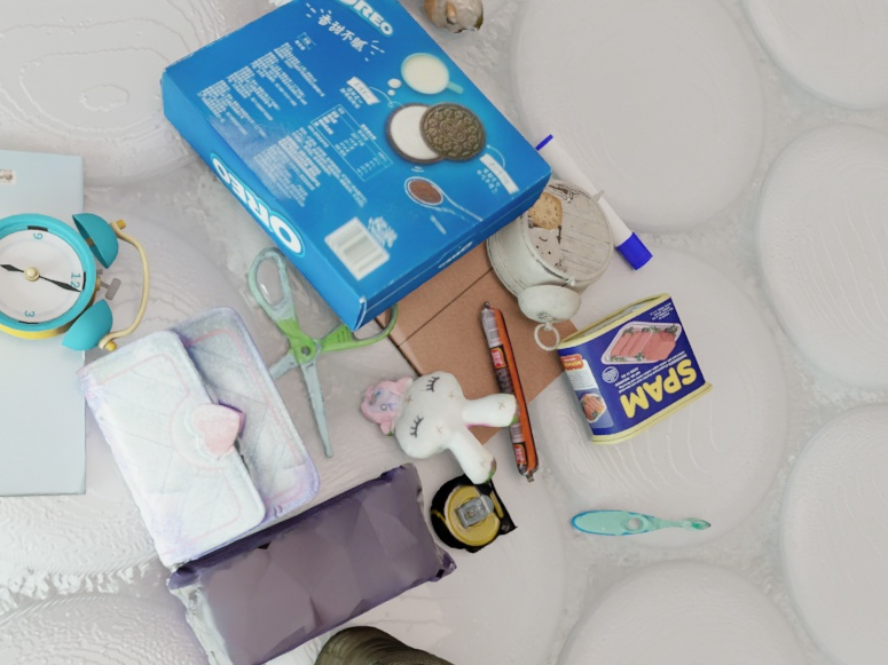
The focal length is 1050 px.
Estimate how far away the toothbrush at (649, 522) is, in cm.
91.2
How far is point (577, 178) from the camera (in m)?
0.922
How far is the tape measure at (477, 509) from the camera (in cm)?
84.5
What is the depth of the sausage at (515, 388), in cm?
86.9
